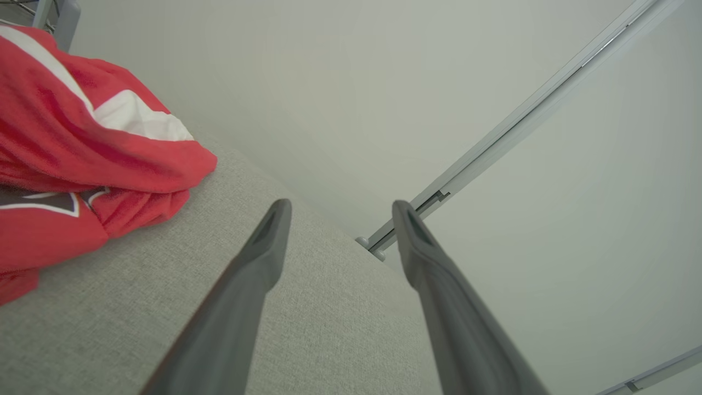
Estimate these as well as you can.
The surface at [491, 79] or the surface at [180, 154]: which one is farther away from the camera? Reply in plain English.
Measured from the camera, the farther of the surface at [491, 79] and the surface at [180, 154] is the surface at [491, 79].

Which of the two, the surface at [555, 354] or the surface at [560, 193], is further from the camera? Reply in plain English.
Of the surface at [555, 354] and the surface at [560, 193], the camera is farther from the surface at [555, 354].

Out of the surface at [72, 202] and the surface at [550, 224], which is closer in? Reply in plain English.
Of the surface at [550, 224] and the surface at [72, 202], the one nearer the lens is the surface at [72, 202].

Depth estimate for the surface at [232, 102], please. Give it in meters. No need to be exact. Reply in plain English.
The estimated depth of the surface at [232, 102] from the camera is 0.68 metres.

